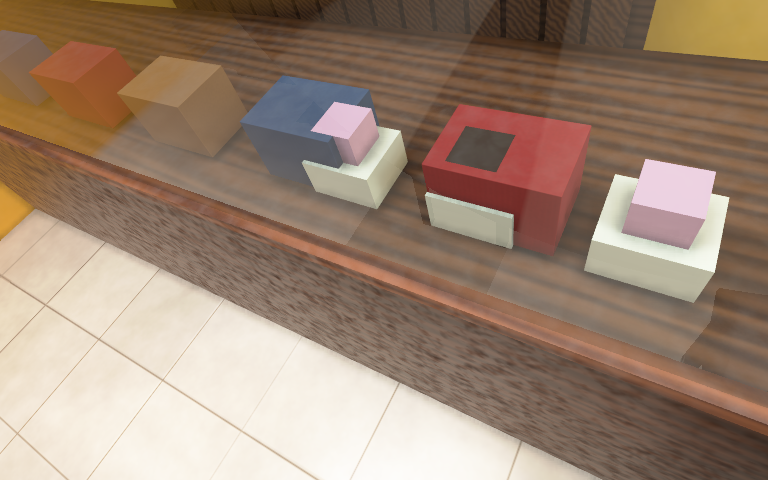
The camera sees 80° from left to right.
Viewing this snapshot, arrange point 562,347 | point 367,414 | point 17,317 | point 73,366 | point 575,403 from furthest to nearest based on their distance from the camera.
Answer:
point 17,317
point 73,366
point 367,414
point 575,403
point 562,347

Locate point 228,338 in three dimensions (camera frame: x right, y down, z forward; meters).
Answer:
(-0.727, 0.460, 2.131)

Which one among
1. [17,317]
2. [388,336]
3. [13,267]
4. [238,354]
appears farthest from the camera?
[13,267]

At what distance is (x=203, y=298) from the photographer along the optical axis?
2301mm

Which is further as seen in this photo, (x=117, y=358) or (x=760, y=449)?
(x=117, y=358)

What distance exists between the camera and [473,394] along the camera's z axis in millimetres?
1449

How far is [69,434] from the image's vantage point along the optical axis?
2.016 meters

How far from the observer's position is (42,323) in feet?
7.992

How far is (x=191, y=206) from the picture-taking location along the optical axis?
1.221 m

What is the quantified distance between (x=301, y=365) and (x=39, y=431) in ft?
4.077

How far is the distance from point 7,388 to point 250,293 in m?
1.437

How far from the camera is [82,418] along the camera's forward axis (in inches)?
80.67

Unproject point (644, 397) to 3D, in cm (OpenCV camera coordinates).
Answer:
(50.4, 30.5, 88.3)

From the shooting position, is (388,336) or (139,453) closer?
(388,336)

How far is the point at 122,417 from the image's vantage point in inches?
79.10

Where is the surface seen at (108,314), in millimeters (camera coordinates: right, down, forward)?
(-1434, 388, 2374)

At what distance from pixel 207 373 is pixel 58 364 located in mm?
843

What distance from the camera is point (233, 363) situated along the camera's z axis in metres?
2.048

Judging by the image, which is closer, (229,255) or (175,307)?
(229,255)

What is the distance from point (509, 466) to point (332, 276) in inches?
38.09

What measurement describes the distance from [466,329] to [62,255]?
2692 mm

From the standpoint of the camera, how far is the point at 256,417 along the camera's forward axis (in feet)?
6.162

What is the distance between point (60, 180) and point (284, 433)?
142.3 cm
